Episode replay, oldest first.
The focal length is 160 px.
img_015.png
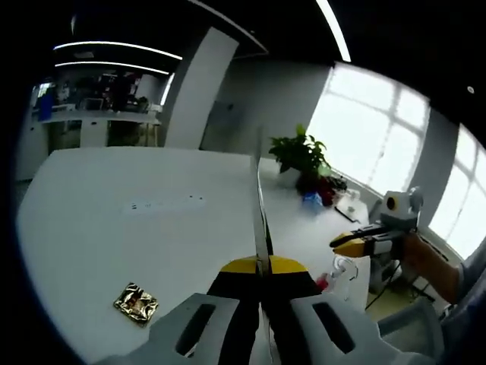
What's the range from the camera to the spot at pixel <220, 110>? 2.97m.
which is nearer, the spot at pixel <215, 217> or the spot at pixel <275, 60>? The spot at pixel <215, 217>.
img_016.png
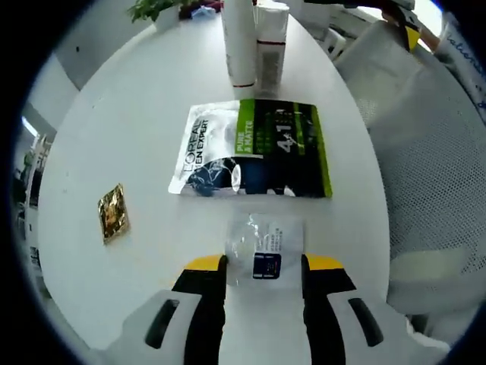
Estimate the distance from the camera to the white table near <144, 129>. 0.17m.
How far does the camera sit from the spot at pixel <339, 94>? 0.19m.
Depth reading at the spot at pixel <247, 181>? 0.15m.
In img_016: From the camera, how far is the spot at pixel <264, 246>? 0.12m.
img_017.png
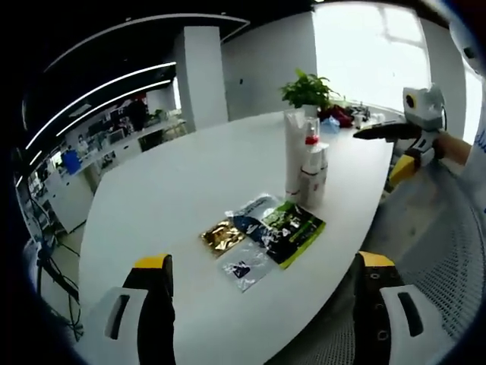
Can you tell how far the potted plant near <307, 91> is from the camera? 0.84m.
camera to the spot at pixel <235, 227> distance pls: 0.29m.
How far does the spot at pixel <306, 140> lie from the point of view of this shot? 0.28m.
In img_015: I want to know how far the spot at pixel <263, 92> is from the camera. 2.54m.
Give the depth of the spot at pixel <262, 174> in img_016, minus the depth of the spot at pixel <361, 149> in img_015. -1.72m.
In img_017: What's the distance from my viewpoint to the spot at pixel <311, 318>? 0.14m.
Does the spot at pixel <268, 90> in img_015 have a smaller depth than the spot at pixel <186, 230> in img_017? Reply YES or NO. NO.
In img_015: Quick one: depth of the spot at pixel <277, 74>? 2.35m.
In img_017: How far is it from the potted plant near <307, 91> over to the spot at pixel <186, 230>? 0.98m.
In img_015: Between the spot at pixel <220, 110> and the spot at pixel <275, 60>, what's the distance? 1.50m.
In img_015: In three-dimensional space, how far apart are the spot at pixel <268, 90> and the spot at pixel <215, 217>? 2.73m.
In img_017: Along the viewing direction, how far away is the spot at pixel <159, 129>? 2.01m.
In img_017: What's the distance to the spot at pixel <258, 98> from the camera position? 2.78m.
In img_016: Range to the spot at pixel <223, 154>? 0.15m.
